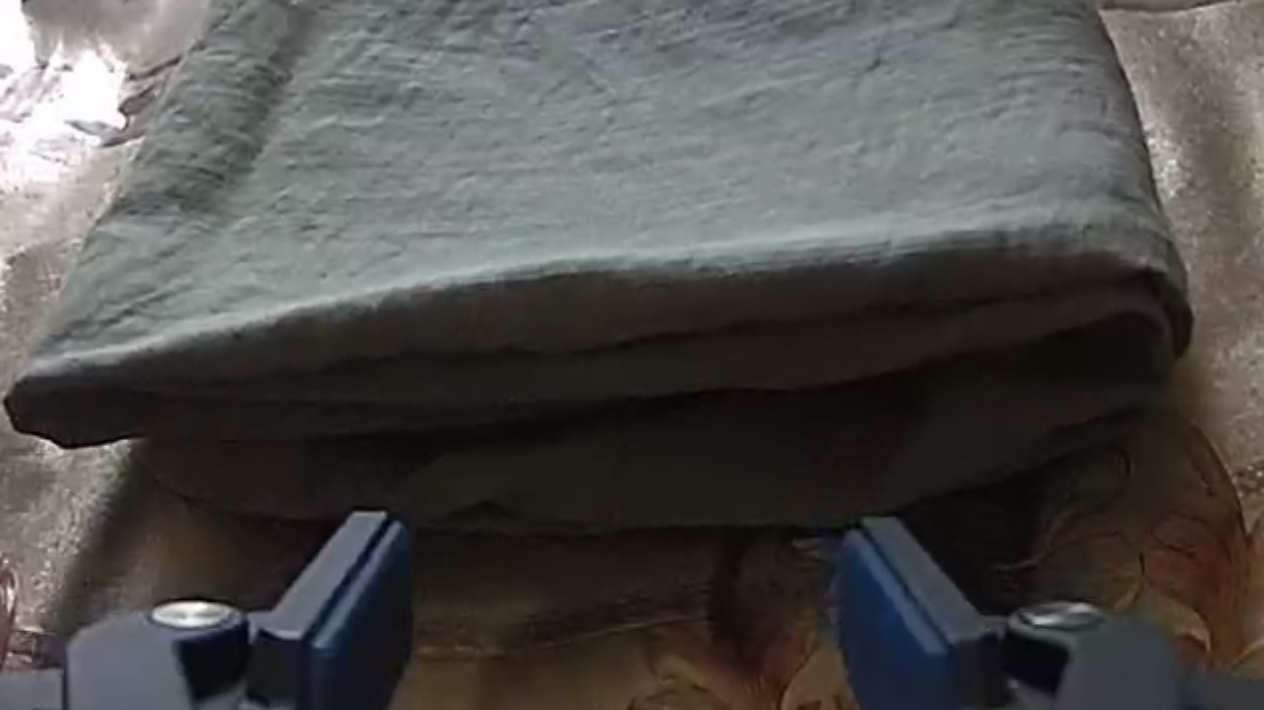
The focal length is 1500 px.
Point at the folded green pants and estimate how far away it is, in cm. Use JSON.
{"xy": [637, 98], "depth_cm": 29.4}
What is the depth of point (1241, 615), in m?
0.188
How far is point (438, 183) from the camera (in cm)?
27.6
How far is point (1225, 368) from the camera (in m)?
0.224
